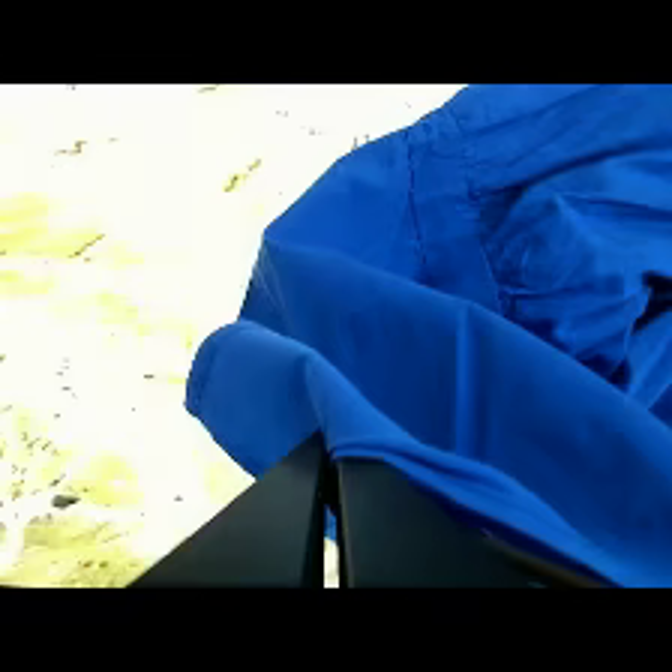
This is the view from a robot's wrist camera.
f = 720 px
Say the depth of the spot at (x=31, y=139). (Unit: mm) No need to be exact. Answer: It's 308 mm away.
Say the depth of the spot at (x=19, y=103). (Unit: mm) No need to be exact. Answer: It's 304 mm away.
Say the depth of the spot at (x=340, y=106). (Unit: mm) No need to be exact. Answer: It's 334 mm away.
Say the depth of the spot at (x=214, y=190). (Unit: mm) No need to be exact. Answer: It's 329 mm away.
Say the depth of the spot at (x=67, y=208). (Unit: mm) No need to be exact. Answer: It's 316 mm away.
Say the depth of the spot at (x=133, y=523). (Unit: mm) No need to be exact. Answer: It's 344 mm away.
